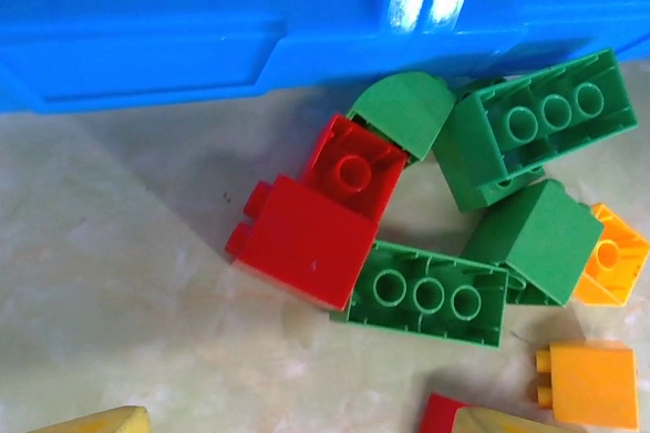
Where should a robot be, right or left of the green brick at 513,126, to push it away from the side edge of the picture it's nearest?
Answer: Right
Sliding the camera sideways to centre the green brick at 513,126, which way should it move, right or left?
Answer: Right
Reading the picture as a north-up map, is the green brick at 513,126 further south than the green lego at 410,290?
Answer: No
